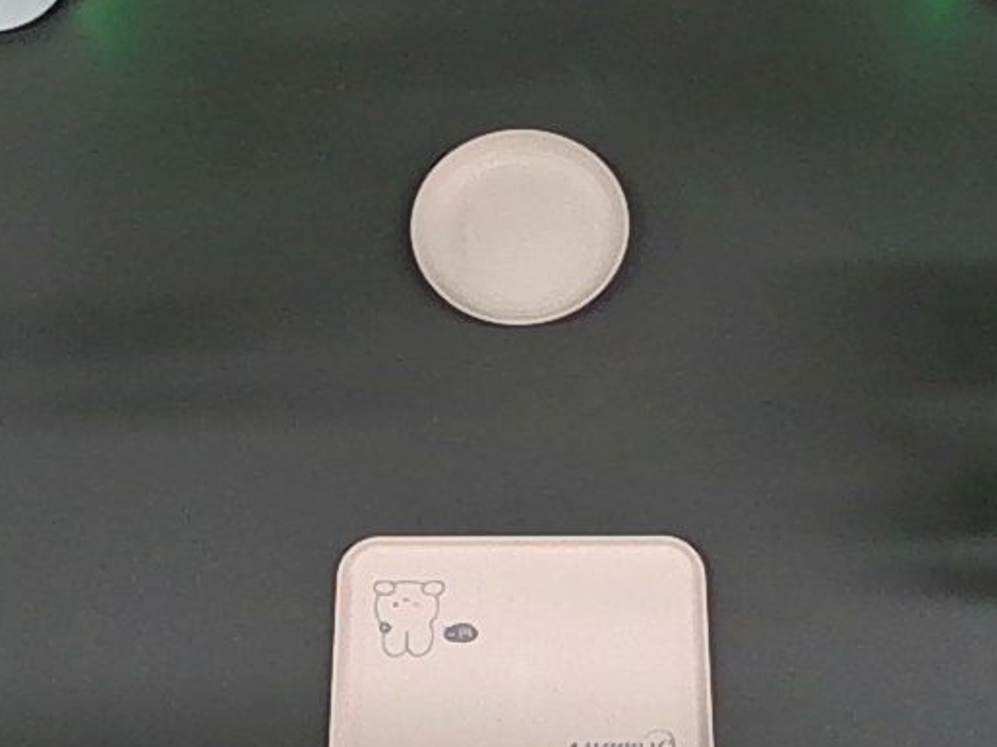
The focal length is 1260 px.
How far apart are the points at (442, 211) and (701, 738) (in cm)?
51.6
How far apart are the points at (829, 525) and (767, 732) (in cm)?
18.0
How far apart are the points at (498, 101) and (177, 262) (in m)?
0.339
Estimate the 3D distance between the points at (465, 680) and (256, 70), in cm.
62.5
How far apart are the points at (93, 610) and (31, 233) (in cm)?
36.9
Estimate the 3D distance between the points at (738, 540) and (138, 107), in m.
0.704
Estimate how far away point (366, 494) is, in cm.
108.6
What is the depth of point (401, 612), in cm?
104.6
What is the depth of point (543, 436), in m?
1.095
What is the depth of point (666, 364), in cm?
111.5
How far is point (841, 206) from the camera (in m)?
1.163
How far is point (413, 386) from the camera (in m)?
1.117
